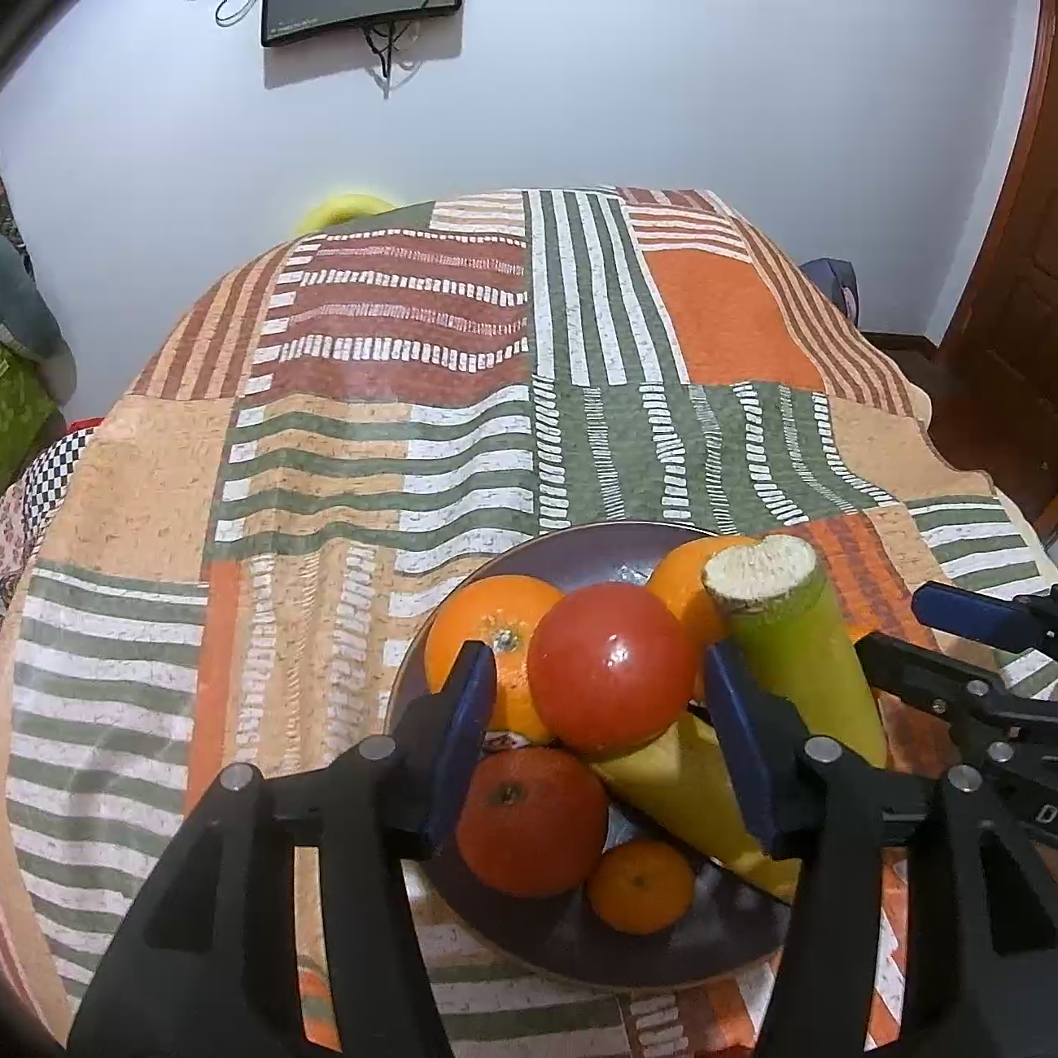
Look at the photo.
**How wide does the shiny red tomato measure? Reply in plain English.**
The shiny red tomato measures 47 millimetres across.

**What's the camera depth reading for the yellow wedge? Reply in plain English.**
The camera sees the yellow wedge at a depth of 136 millimetres.

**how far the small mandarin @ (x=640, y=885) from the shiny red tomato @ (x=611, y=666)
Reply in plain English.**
The straight-line distance between the small mandarin and the shiny red tomato is 74 millimetres.

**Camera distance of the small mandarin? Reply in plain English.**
The camera depth at the small mandarin is 123 millimetres.

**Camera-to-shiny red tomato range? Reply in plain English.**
In this image, the depth of the shiny red tomato is roughly 123 millimetres.

